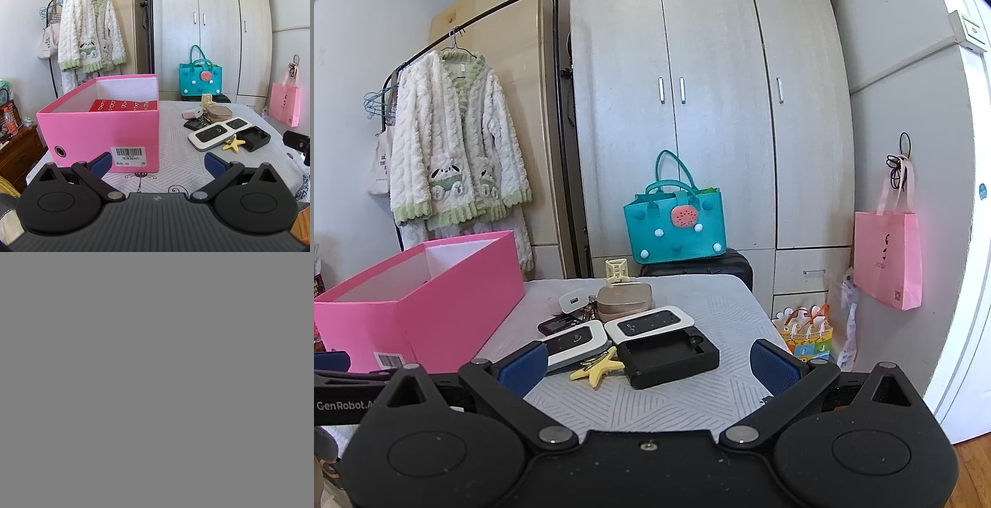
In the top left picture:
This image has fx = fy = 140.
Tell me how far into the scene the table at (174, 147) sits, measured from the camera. 285 millimetres.
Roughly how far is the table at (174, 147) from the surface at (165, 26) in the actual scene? 970 millimetres.
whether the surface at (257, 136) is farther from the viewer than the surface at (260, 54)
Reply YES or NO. NO.
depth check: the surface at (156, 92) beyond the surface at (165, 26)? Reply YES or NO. NO.
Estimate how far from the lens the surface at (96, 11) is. 725 millimetres.
